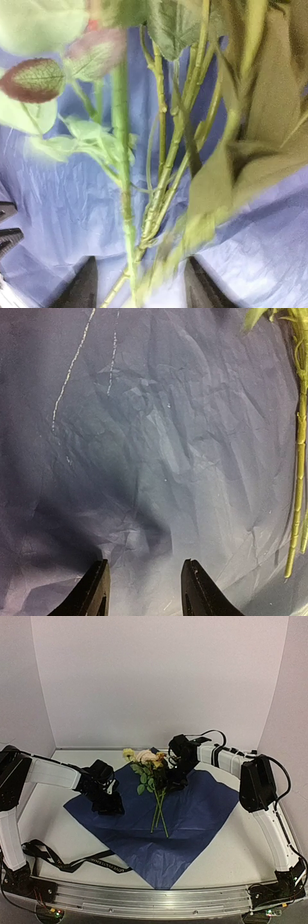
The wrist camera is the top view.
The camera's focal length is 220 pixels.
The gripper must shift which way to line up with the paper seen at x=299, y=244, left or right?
Should be right.
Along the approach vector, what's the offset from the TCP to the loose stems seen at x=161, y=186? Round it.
0.04m ahead.
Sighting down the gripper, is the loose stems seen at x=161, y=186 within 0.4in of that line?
no
